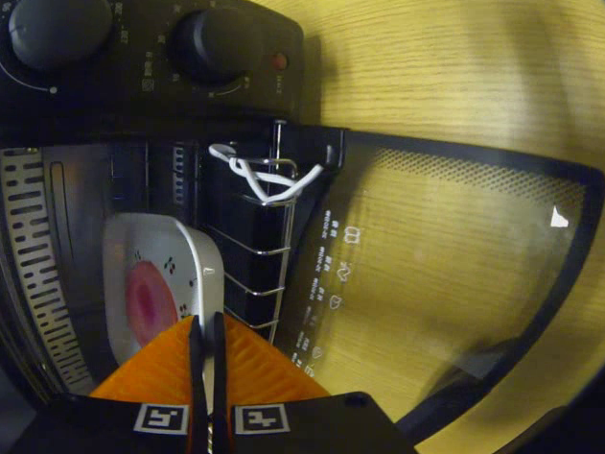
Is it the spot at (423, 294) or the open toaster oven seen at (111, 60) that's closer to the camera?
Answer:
the open toaster oven seen at (111, 60)
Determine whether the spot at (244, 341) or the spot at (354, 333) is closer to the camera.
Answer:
the spot at (244, 341)
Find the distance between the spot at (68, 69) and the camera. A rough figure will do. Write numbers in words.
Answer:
six centimetres
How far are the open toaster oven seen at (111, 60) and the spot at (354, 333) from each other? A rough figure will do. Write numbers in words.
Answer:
nineteen centimetres
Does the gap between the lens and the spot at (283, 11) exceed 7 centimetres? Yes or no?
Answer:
yes
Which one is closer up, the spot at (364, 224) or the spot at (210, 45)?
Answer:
the spot at (210, 45)
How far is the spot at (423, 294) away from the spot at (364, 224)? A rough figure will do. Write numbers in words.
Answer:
five centimetres
